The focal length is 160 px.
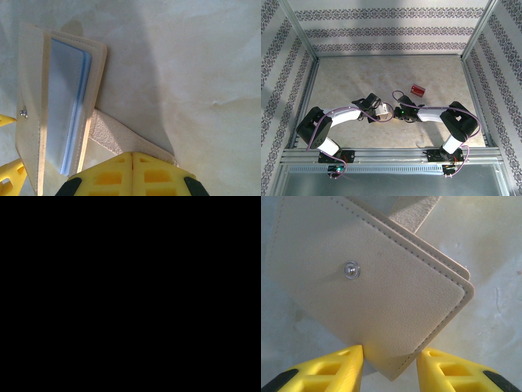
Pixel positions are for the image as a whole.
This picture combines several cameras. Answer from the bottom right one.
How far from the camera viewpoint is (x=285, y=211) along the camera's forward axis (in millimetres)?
88

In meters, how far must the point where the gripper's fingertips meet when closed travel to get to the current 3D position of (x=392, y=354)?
0.006

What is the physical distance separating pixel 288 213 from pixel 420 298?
86 mm

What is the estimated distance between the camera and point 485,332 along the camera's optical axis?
96 millimetres

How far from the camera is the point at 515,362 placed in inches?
3.72

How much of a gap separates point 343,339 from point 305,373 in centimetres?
3.6

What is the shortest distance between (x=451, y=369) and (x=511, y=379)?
0.05m

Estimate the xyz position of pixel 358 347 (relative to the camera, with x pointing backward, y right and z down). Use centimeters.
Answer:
(-8.7, -1.7, 2.8)

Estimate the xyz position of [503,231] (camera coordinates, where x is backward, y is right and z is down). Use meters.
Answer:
(-0.090, 0.065, -0.036)

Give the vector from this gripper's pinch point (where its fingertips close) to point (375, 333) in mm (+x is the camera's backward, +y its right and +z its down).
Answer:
(5, -8, -13)

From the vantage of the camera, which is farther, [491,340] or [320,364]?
[491,340]

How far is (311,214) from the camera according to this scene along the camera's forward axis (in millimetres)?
84

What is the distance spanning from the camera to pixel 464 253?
0.10 meters

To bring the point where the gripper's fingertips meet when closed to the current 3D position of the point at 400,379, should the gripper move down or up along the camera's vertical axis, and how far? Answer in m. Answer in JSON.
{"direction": "down", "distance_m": 0.024}

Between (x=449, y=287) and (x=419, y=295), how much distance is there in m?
0.01

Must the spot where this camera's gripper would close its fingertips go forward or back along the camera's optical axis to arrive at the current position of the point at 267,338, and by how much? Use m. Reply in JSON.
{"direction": "forward", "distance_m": 0.035}

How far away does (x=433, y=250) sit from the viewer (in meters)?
0.07

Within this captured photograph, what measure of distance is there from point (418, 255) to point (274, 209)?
117 millimetres

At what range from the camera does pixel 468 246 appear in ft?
0.31

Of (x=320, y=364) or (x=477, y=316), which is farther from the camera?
(x=477, y=316)

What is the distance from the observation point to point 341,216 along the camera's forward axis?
80 mm

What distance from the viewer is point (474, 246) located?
0.307ft

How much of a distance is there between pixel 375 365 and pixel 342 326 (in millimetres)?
31

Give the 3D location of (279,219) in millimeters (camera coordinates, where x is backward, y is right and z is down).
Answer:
(-90, -62, -43)
